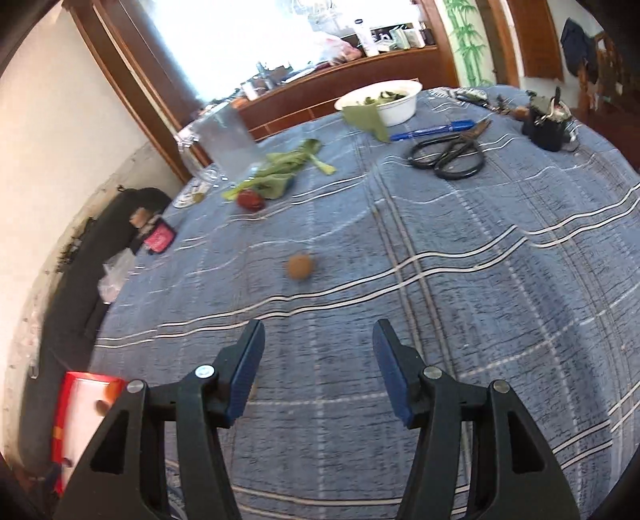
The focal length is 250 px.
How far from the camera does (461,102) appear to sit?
31.1 centimetres

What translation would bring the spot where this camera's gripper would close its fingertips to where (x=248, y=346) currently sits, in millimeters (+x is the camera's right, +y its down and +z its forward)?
(-29, -4, -38)

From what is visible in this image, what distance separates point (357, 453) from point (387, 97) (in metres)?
0.489

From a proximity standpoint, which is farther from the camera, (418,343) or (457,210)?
(457,210)

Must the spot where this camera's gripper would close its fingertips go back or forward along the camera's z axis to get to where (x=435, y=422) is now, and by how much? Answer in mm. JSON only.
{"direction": "back", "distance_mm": 78}

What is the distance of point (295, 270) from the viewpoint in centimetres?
20.5

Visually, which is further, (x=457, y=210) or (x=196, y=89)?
(x=196, y=89)

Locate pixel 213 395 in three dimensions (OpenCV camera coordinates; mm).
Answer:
(-33, 42, 66)

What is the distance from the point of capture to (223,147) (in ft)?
1.109

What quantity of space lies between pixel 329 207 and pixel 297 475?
0.245 meters

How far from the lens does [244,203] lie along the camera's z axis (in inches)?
12.64

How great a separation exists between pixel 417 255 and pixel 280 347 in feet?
0.402

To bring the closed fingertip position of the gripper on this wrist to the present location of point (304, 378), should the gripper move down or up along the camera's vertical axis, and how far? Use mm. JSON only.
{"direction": "down", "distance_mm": 40}

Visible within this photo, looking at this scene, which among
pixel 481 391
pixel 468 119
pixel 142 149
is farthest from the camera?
pixel 142 149

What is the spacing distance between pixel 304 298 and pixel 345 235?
0.069 m

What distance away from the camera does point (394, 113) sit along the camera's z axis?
30.2 cm

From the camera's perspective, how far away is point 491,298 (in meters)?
0.132

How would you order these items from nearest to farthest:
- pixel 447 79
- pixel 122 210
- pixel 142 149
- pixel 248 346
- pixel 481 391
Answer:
pixel 481 391
pixel 248 346
pixel 447 79
pixel 122 210
pixel 142 149

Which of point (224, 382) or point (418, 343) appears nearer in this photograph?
point (224, 382)

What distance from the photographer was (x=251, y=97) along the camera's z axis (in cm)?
79.4

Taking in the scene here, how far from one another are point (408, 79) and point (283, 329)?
83.4 cm

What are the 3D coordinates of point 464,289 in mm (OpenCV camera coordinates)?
(99, 16, 144)

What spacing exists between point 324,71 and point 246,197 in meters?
0.649

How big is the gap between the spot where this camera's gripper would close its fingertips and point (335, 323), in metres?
0.043

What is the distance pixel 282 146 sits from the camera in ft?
1.435

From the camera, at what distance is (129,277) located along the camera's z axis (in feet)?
1.308

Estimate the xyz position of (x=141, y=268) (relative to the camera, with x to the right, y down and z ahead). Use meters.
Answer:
(-0.346, 0.007, 0.394)
